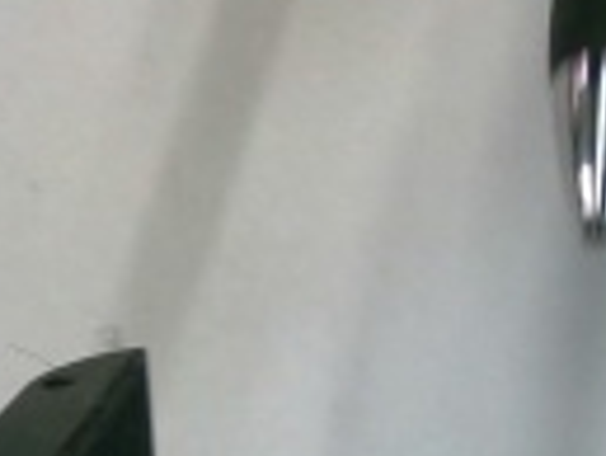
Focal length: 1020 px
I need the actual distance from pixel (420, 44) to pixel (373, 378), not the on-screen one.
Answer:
6.3cm
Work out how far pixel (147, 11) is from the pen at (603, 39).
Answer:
9.7cm
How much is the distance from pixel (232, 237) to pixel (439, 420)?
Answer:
5.0cm
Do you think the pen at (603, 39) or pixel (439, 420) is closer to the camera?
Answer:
The pen at (603, 39)
